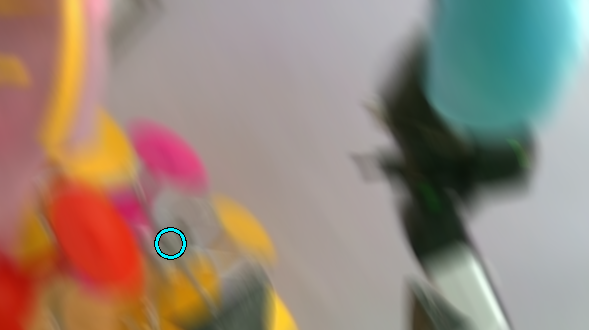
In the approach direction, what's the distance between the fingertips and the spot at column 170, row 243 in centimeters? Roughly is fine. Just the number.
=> 15
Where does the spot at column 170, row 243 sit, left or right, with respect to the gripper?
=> left
